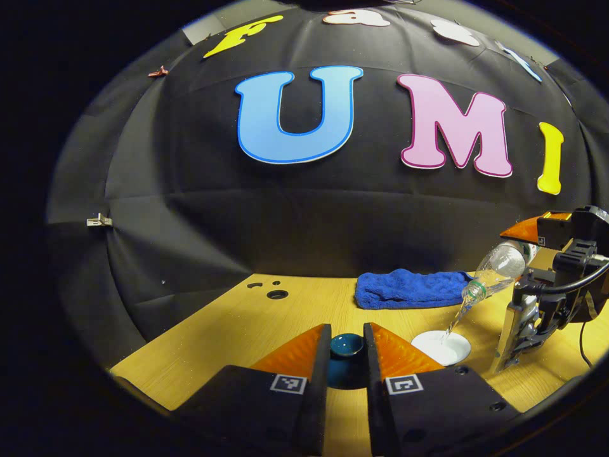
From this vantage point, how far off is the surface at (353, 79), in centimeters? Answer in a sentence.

The camera sees the surface at (353, 79) at a depth of 34.5 centimeters.

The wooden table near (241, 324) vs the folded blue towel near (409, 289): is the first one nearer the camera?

Yes.

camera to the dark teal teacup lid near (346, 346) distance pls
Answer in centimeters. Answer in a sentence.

The dark teal teacup lid near (346, 346) sits 10.7 centimeters from the camera.

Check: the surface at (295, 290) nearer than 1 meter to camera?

Yes.

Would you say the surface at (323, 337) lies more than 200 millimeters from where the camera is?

No.

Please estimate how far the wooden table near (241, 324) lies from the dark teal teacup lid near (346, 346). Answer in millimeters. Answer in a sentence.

The distance separating the wooden table near (241, 324) and the dark teal teacup lid near (346, 346) is roughly 310 millimeters.

